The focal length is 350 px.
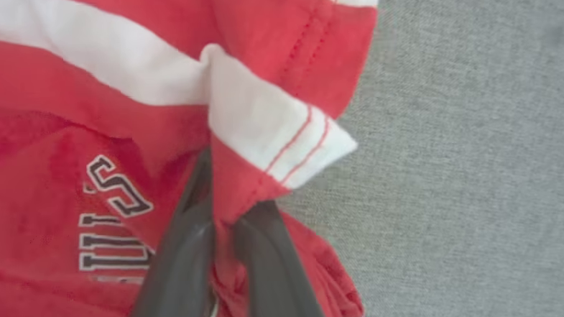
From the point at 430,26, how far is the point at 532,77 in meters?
0.05

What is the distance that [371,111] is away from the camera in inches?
5.34

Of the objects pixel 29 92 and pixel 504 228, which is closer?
pixel 29 92

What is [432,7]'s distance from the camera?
0.437ft

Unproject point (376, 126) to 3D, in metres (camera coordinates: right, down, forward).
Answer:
(0.034, -0.012, 0.138)

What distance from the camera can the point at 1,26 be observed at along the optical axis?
0.297 ft

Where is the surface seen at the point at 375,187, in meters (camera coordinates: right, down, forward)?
(0.034, 0.010, 0.143)

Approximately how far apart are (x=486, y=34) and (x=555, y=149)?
0.185ft

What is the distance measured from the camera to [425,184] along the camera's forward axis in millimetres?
149

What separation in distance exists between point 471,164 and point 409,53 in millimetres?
51

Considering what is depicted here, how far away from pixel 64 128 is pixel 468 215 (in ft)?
0.51

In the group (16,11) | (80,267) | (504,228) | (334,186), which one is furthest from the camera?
(504,228)

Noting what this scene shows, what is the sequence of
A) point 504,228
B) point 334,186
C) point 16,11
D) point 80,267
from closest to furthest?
1. point 16,11
2. point 80,267
3. point 334,186
4. point 504,228

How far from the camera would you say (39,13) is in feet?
0.30

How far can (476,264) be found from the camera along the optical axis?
0.16 m

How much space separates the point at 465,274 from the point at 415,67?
0.287 feet

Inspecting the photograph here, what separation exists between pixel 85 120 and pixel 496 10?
0.495 feet

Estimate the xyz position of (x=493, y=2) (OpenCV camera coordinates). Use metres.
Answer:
(0.077, -0.057, 0.140)

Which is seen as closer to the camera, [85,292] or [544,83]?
[85,292]

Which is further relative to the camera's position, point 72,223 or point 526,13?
point 526,13

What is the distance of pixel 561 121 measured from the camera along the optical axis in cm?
15.9

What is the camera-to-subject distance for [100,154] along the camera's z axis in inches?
4.19

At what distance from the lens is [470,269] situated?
0.16 metres
